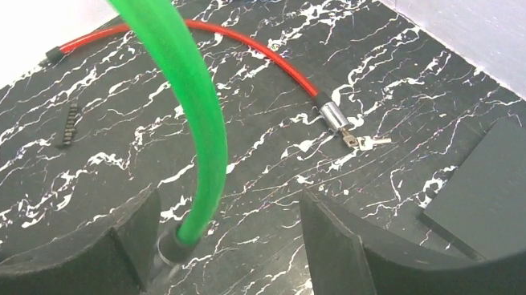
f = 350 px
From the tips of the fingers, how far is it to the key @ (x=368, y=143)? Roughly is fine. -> 34 centimeters
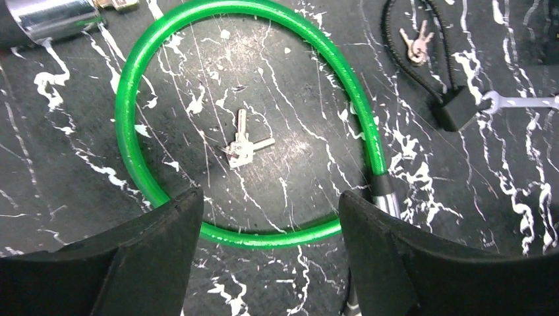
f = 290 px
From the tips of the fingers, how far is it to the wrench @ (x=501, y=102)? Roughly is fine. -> 30 centimeters
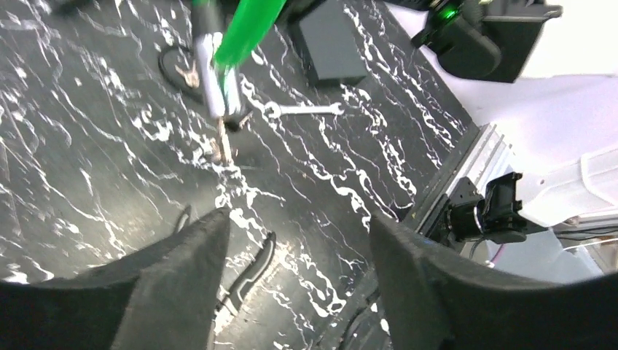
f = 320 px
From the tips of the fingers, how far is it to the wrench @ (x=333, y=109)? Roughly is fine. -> 38 centimeters
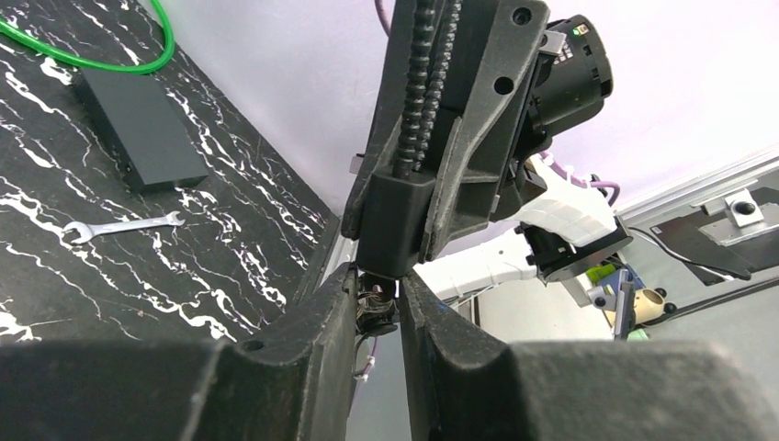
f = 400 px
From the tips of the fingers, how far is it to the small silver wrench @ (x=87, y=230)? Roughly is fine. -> 40 centimeters
